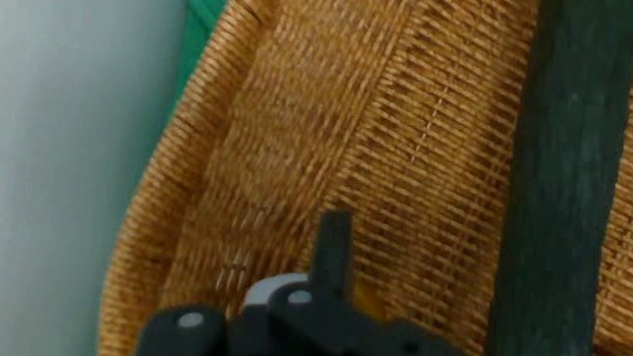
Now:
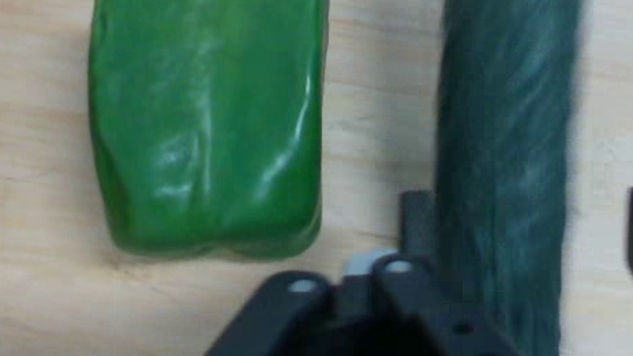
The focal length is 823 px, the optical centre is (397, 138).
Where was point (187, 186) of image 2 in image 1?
out of view
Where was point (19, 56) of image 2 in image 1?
out of view
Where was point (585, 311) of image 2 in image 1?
out of view
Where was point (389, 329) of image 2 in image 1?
moved
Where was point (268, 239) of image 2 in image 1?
out of view
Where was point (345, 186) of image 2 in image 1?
out of view
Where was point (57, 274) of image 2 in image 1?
out of view
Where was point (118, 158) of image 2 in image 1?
out of view
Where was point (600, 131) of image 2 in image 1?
out of view
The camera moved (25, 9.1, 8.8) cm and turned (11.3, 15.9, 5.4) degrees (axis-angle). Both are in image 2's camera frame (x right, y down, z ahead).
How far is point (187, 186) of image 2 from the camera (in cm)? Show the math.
Same point in image 1: out of view, so can't triangulate
Depth by eye: about 20.4 cm
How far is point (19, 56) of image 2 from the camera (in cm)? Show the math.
Same point in image 1: out of view, so can't triangulate
Depth by eye: about 27.2 cm
